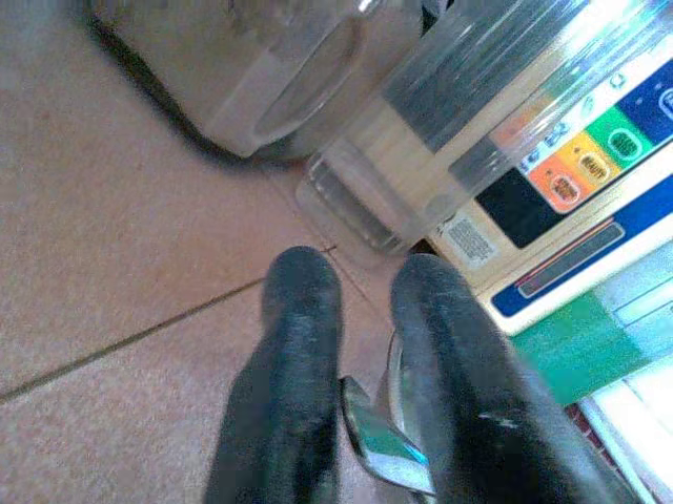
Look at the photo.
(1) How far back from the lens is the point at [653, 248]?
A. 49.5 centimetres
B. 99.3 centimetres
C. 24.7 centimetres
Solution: C. 24.7 centimetres
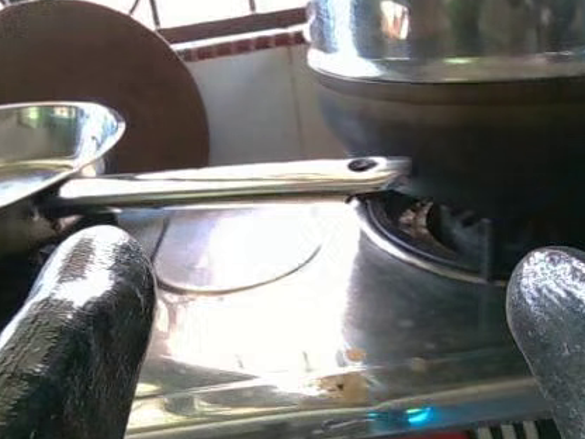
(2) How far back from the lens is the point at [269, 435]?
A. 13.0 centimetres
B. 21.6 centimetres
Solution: B. 21.6 centimetres
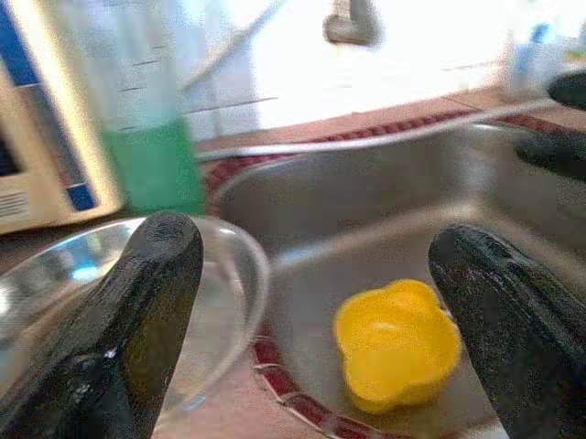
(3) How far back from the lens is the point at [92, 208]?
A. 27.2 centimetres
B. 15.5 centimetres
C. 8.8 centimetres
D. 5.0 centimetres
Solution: A. 27.2 centimetres
